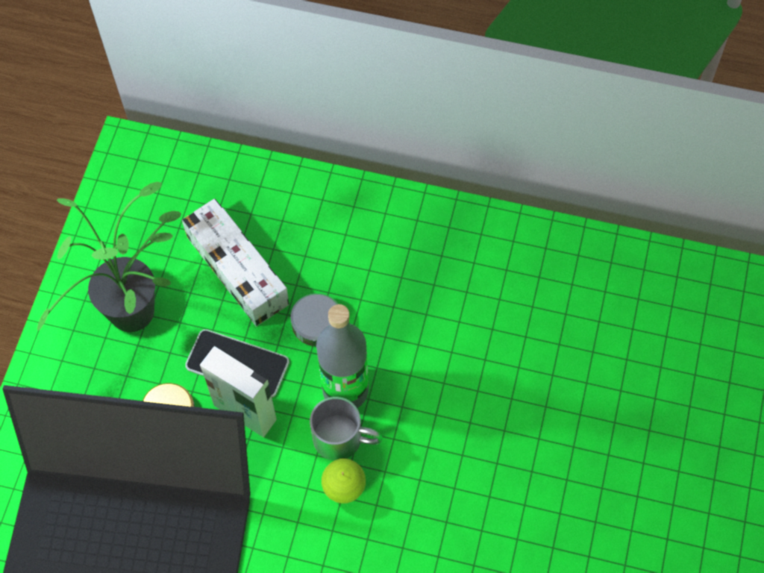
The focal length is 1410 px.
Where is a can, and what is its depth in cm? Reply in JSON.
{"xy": [311, 317], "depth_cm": 232.5}
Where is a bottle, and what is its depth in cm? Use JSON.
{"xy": [343, 358], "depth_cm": 211.0}
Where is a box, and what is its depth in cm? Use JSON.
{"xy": [236, 262], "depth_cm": 233.3}
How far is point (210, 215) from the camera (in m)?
2.371
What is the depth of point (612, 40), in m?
3.058
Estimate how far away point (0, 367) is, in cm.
324.2
